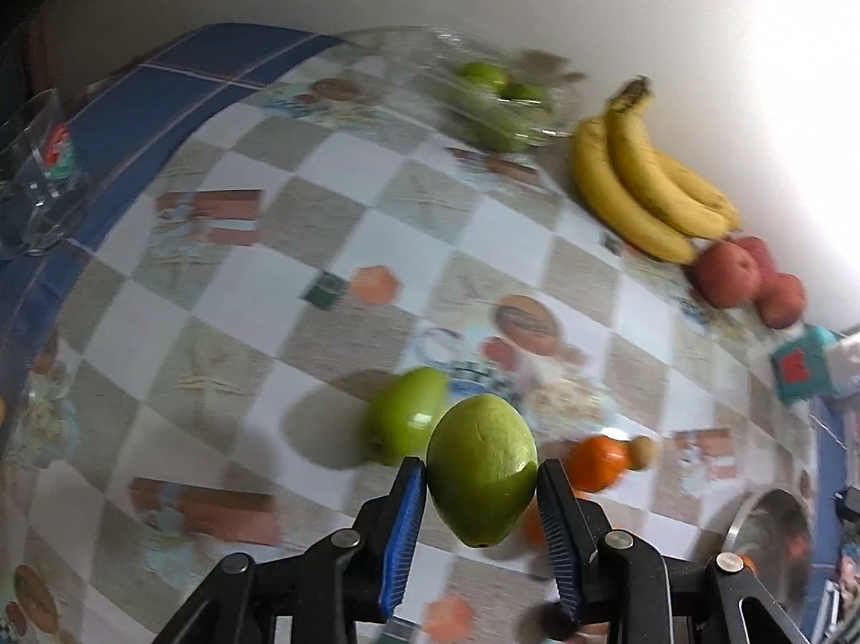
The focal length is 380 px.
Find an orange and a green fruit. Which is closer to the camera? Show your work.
Orange: pixel (601, 457), depth: about 20.6 cm
Green fruit: pixel (482, 461), depth: about 10.8 cm
Comparison: 10.8 < 20.6
Closer to the camera: green fruit
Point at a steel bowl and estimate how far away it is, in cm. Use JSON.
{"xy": [769, 530], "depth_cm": 28.5}
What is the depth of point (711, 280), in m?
0.33
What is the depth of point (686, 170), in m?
0.31
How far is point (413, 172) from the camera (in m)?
0.26
